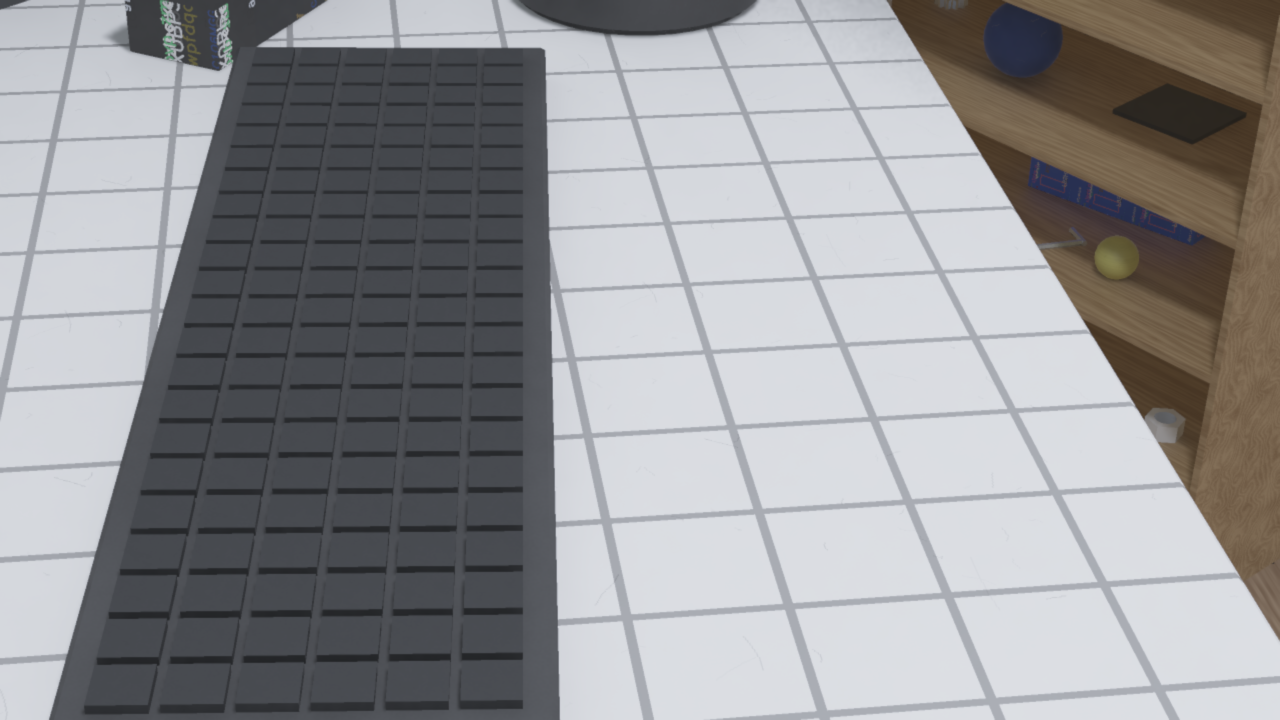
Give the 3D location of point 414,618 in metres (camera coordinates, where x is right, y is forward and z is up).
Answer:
(-0.060, 0.581, -0.069)

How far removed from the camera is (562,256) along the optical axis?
0.789 m

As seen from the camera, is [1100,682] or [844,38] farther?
[844,38]

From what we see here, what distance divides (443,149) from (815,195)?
0.472 feet

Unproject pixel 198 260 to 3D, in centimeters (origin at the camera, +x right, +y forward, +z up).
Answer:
(-15.3, 75.1, 3.5)

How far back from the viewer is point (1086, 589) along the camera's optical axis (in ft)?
2.054

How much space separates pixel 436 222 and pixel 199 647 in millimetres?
243

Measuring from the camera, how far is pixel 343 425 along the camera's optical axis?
26.19 inches

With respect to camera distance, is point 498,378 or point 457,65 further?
point 457,65

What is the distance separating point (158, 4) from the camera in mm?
916

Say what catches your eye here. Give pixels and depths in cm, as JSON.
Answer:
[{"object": "keyboard", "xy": [344, 411], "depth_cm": 67.2}]

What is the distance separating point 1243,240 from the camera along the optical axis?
1.770 metres

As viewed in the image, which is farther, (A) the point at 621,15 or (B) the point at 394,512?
(A) the point at 621,15

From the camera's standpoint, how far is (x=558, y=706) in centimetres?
55.8

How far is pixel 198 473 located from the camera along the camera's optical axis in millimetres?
636

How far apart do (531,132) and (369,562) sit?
11.21 inches

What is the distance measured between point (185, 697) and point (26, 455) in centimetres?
15.3

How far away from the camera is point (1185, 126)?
195.3 centimetres
